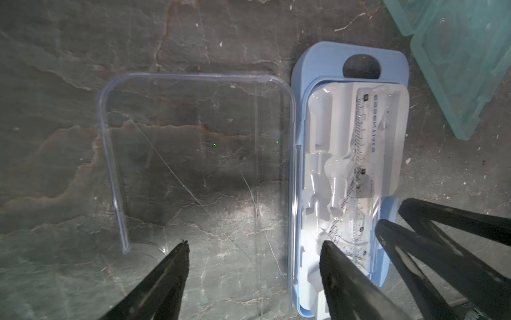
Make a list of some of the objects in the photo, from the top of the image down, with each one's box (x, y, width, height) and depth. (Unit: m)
- blue plastic case: [288, 42, 121, 275], 0.111 m
- clear plastic container: [97, 72, 199, 247], 0.111 m
- white plastic tray: [297, 82, 112, 238], 0.123 m
- clear plastic ruler: [327, 85, 61, 190], 0.152 m

